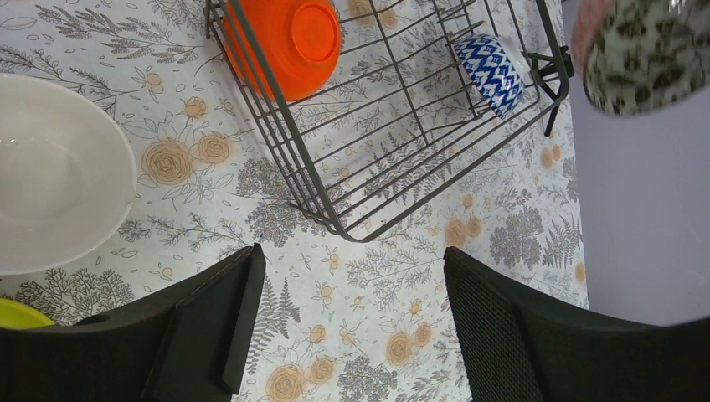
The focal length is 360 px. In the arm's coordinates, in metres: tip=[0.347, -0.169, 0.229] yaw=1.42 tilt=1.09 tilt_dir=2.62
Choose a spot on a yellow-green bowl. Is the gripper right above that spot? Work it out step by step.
Yellow-green bowl: at (21, 317)
Spot straight below the gripper: (218, 244)
Offset right in the picture ~ -0.125 m
Offset up in the picture ~ -0.044 m
Picture right, in the arm's axes = (cos(yaw), sin(yaw)) = (cos(1.42), sin(1.42)) = (0.150, 0.989)
Picture up, in the arm's axes = (-sin(yaw), cos(yaw)) = (-0.989, 0.150)
Move = offset right * picture right + offset up * picture up = -0.125 * (0.150, 0.989) + (-0.044) * (-0.989, 0.150) = (0.025, -0.130) m
Goal = tip + move = (0.347, -0.169) + (0.025, -0.130) = (0.372, -0.299) m
Length of the move = sqrt(0.025**2 + (-0.130)**2) = 0.132 m
Lined up (within 0.02 m)? 0.132 >= 0.02, so no
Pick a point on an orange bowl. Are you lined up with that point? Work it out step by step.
Orange bowl: at (294, 24)
Spot straight below the gripper: (218, 244)
Offset right in the picture ~ 0.028 m
Offset up in the picture ~ 0.174 m
Picture right, in the arm's axes = (cos(yaw), sin(yaw)) = (cos(1.42), sin(1.42)) = (0.150, 0.989)
Picture up, in the arm's axes = (-sin(yaw), cos(yaw)) = (-0.989, 0.150)
Move = offset right * picture right + offset up * picture up = 0.028 * (0.150, 0.989) + 0.174 * (-0.989, 0.150) = (-0.168, 0.054) m
Goal = tip + move = (0.347, -0.169) + (-0.168, 0.054) = (0.179, -0.115) m
Length of the move = sqrt((-0.168)**2 + 0.054**2) = 0.176 m
Lined up (within 0.02 m)? 0.176 >= 0.02, so no
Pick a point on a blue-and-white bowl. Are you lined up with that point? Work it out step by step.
Blue-and-white bowl: at (496, 67)
Spot straight below the gripper: (218, 244)
Offset right in the picture ~ 0.272 m
Offset up in the picture ~ 0.203 m
Picture right, in the arm's axes = (cos(yaw), sin(yaw)) = (cos(1.42), sin(1.42)) = (0.150, 0.989)
Picture up, in the arm's axes = (-sin(yaw), cos(yaw)) = (-0.989, 0.150)
Move = offset right * picture right + offset up * picture up = 0.272 * (0.150, 0.989) + 0.203 * (-0.989, 0.150) = (-0.160, 0.299) m
Goal = tip + move = (0.347, -0.169) + (-0.160, 0.299) = (0.187, 0.130) m
Length of the move = sqrt((-0.160)**2 + 0.299**2) = 0.339 m
Lined up (within 0.02 m)? 0.339 >= 0.02, so no
